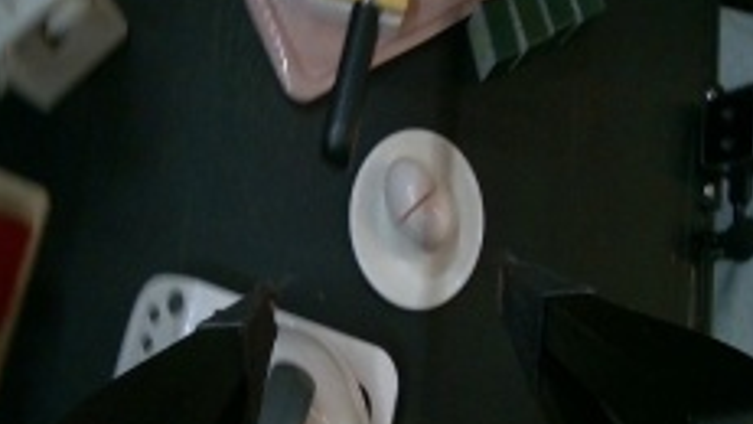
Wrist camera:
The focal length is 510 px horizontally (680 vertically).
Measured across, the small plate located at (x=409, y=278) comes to 4.3 inches.
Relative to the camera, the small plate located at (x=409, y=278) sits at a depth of 16.6 inches.
